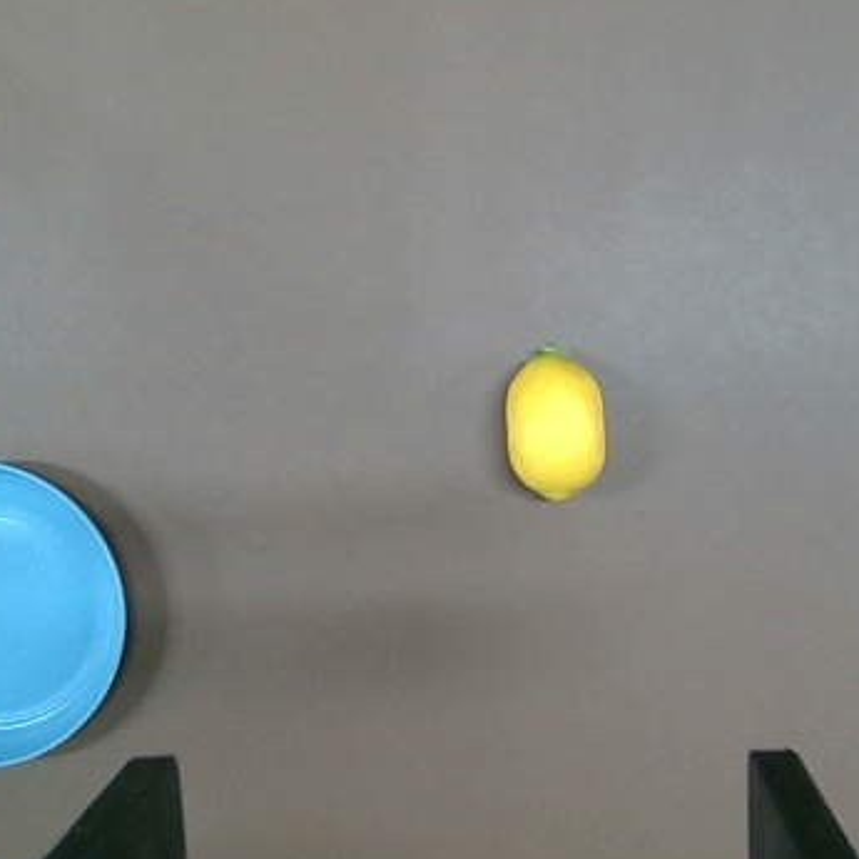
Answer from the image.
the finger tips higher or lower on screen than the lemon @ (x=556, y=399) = lower
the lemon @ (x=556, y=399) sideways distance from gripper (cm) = right by 2.9
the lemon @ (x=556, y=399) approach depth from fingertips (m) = 0.392
